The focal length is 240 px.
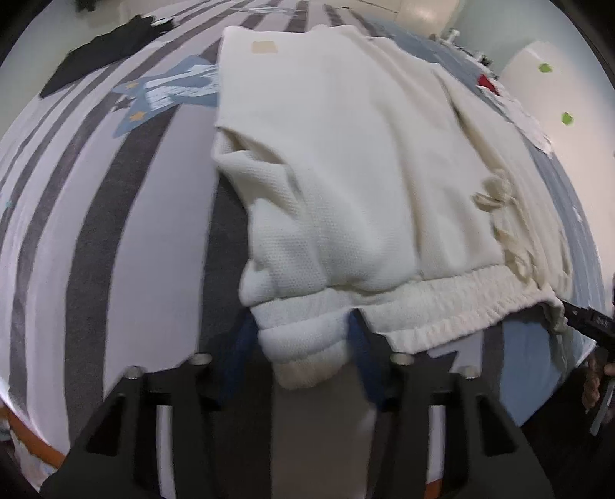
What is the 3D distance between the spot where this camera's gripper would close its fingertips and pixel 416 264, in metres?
0.076

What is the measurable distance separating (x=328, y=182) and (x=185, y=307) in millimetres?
104

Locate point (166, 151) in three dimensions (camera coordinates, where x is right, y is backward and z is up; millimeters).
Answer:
(-101, -142, 75)

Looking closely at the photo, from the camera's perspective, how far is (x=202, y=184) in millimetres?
137

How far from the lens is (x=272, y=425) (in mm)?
97

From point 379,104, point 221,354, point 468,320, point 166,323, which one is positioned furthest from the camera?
point 379,104

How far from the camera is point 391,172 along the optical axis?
15.8 centimetres

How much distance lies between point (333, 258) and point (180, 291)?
0.082 meters

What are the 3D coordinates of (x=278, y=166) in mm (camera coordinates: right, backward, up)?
(-14, -126, 48)

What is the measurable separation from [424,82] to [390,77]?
0.061 m

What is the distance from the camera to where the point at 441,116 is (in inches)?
7.82

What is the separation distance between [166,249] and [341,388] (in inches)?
4.86

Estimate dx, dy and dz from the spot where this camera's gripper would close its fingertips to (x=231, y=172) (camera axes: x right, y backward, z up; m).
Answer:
(-0.042, -0.001, 0.083)

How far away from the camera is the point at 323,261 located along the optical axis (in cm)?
11.9

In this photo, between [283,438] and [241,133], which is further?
[241,133]

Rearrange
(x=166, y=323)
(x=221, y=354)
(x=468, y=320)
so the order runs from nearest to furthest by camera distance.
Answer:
(x=221, y=354) < (x=166, y=323) < (x=468, y=320)

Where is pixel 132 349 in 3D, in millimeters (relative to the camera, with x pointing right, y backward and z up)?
(-91, -95, -52)

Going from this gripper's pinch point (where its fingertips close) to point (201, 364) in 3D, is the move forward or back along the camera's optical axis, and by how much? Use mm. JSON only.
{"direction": "back", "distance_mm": 57}

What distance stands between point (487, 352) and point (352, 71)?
30.7 centimetres

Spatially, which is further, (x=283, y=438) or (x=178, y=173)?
(x=178, y=173)

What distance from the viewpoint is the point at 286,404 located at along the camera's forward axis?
0.104m

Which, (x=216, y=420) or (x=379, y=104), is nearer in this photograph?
(x=216, y=420)

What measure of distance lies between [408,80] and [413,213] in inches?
7.92

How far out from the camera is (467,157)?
0.193 metres

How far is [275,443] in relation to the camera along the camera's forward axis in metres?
0.093

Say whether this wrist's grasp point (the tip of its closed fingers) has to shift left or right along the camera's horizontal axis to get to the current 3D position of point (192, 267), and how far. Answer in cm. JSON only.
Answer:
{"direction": "left", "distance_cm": 5.9}

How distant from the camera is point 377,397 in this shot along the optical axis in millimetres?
70
